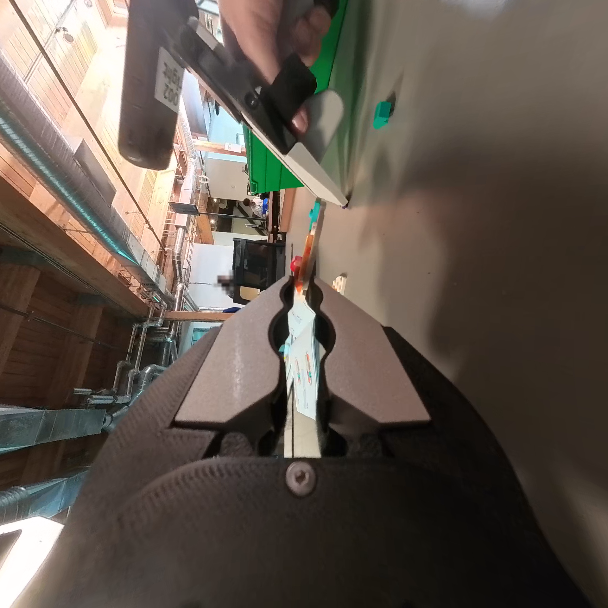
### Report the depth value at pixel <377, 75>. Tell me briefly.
17.8 centimeters from the camera.

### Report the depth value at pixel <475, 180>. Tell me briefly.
9.1 centimeters from the camera.

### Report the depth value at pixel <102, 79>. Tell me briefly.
382.7 centimeters from the camera.

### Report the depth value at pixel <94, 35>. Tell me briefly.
390.8 centimeters from the camera.

